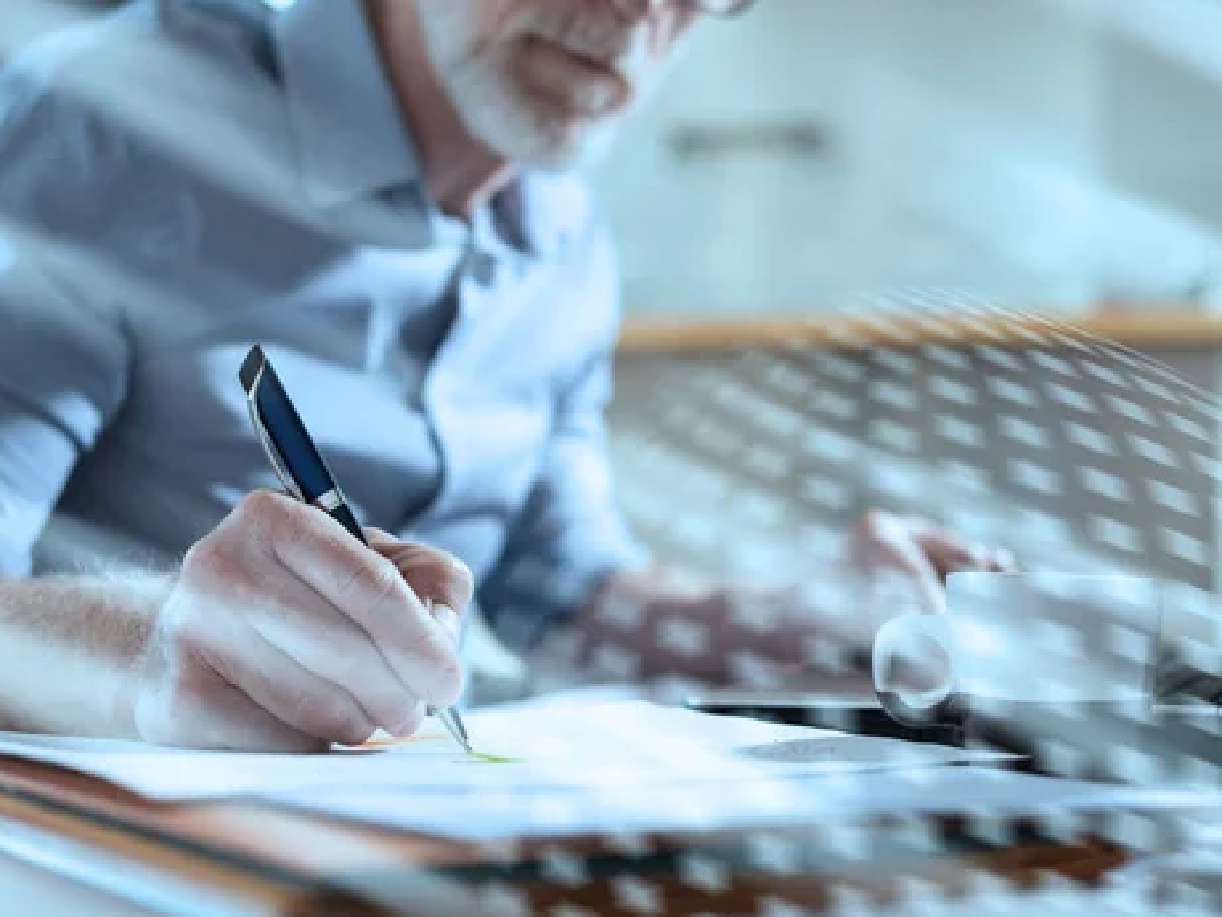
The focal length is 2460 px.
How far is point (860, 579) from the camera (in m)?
1.188
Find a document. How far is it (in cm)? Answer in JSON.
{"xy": [499, 756], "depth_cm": 76.3}
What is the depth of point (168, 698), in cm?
81.1
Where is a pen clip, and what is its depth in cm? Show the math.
Location: (269, 441)
Opposite edges: (253, 377), (303, 502)
Size in the image = √((303 − 253)² + (502 − 377)²) = 135 px
Physical size ≈ 4.4 cm
Distance = focal length × physical size / size in the image = 2460 × 4.4 / 135 = 80.2 cm
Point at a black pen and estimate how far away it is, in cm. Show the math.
Location: (306, 467)
Opposite edges: (242, 361), (470, 748)
Size in the image = √((470 − 242)² + (748 − 361)²) = 449 px
Physical size ≈ 14.6 cm
Distance = focal length × physical size / size in the image = 2460 × 14.6 / 449 = 80.0 cm
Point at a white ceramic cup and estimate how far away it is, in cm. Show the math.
Location: (1021, 645)
Opposite edges: (873, 669), (1159, 624)
Size in the image = √((1159 − 873)² + (669 − 624)²) = 290 px
Physical size ≈ 9.3 cm
Distance = focal length × physical size / size in the image = 2460 × 9.3 / 290 = 78.9 cm
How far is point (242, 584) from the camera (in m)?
0.785
